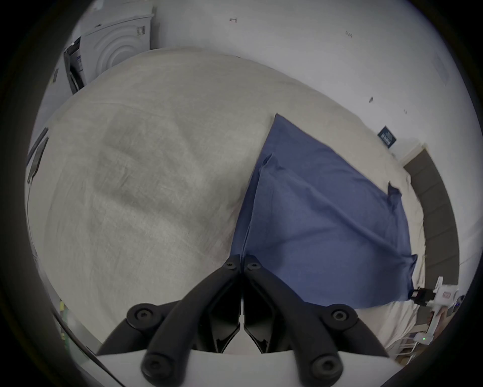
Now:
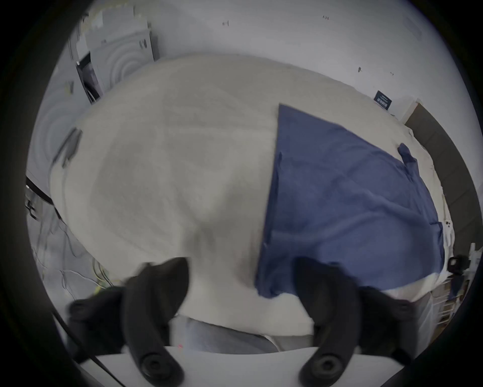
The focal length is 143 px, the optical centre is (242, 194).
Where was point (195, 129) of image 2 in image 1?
[117, 204]
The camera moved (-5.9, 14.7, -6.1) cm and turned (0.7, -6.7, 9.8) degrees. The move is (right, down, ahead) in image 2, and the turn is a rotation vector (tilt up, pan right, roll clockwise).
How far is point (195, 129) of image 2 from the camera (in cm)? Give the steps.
Match in image 1: (117, 204)
Lens distortion: too large to triangulate
Depth ~ 21.3 cm
